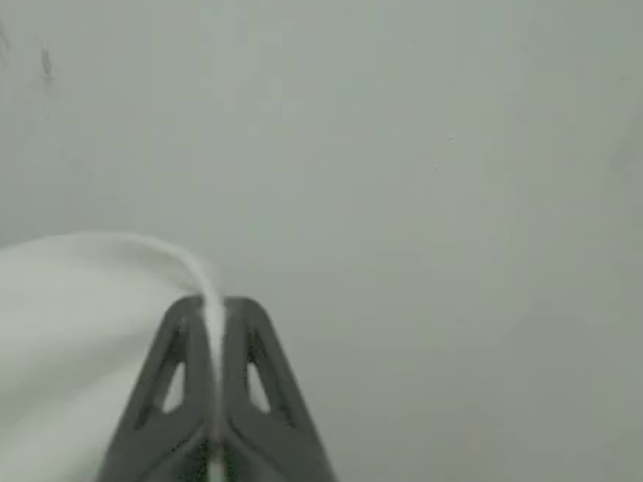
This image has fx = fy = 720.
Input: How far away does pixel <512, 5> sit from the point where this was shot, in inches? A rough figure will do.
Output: The camera is 10 in from pixel <512, 5>.
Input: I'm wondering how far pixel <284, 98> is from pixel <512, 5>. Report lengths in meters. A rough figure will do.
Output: 0.08 m or so.
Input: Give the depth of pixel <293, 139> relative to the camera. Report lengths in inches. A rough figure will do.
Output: Close to 11 in.
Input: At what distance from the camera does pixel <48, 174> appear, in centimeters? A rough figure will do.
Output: It's 27 cm away.
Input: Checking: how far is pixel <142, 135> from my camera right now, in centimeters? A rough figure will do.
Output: Roughly 26 cm.
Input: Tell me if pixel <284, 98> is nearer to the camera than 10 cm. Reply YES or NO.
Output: NO
